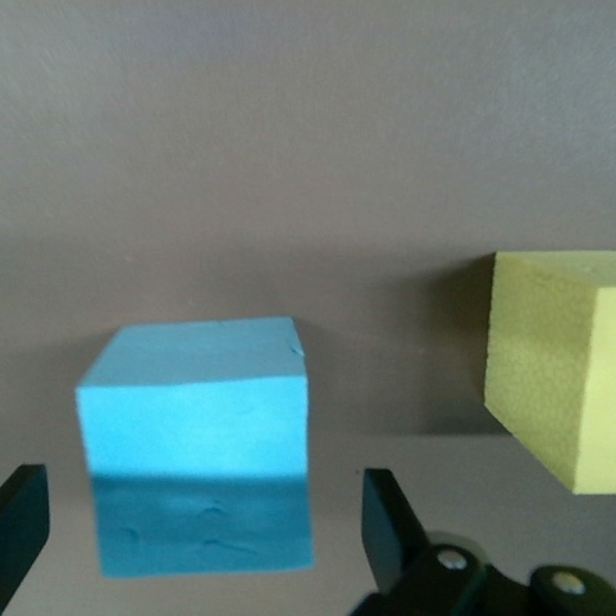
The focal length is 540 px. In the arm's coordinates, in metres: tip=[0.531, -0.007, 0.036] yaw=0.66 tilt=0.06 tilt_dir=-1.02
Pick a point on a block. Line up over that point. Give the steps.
Block: pixel (586, 369)
Going straight down, the gripper lands at: (210, 480)
Offset right in the image ≈ 0.098 m
Offset up in the image ≈ 0.042 m
Image right, in the arm's axes = (cos(yaw), sin(yaw)) = (cos(0.66), sin(0.66)) = (0.790, 0.613)
Image up, in the arm's axes = (-sin(yaw), cos(yaw)) = (-0.613, 0.790)
Move = offset right · image right + offset up · image up = 0.098 · (0.790, 0.613) + 0.042 · (-0.613, 0.790) = (0.052, 0.093) m
Goal = tip + move = (0.531, -0.007) + (0.052, 0.093) = (0.583, 0.086) m
Length of the move = √(0.052² + 0.093²) = 0.107 m
Lined up already (within 0.02 m)? 0.107 ≥ 0.02, so no
